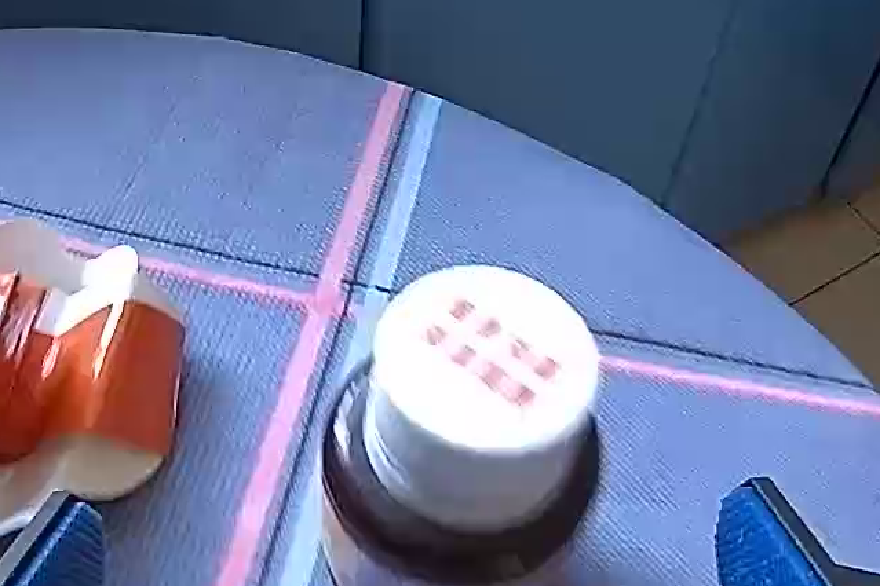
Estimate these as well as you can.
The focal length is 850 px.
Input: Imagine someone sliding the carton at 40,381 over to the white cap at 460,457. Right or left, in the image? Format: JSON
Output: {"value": "right"}
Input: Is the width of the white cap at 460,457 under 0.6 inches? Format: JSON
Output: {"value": false}
